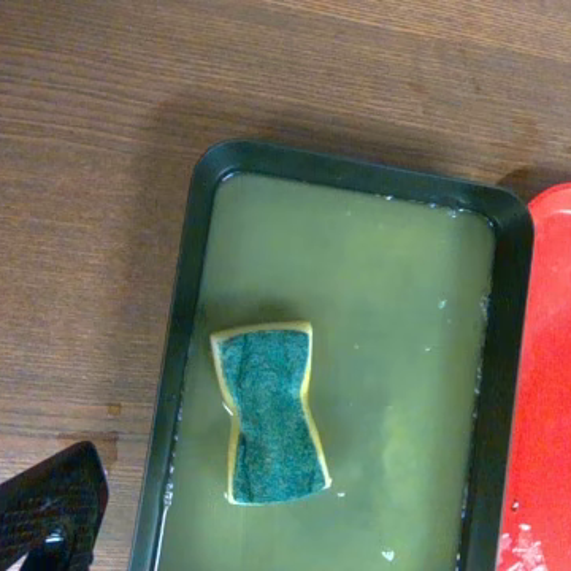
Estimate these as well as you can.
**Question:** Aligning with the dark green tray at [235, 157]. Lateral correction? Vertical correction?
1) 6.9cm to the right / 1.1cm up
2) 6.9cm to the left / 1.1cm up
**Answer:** 2

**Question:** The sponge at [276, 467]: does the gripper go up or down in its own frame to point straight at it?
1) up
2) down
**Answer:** 2

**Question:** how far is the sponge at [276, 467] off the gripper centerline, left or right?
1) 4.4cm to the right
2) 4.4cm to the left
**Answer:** 2

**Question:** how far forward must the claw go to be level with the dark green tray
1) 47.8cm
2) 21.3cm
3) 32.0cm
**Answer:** 2

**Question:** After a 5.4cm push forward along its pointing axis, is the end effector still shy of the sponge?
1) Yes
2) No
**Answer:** 1

